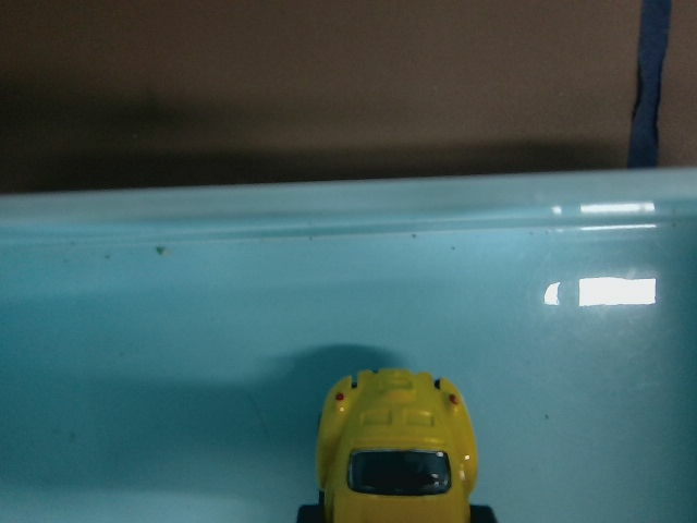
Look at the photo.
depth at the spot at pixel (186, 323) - 17.5 cm
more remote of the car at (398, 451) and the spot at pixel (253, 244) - the spot at pixel (253, 244)
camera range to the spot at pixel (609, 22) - 17.0 cm
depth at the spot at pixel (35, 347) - 17.6 cm
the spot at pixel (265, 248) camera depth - 17.3 cm
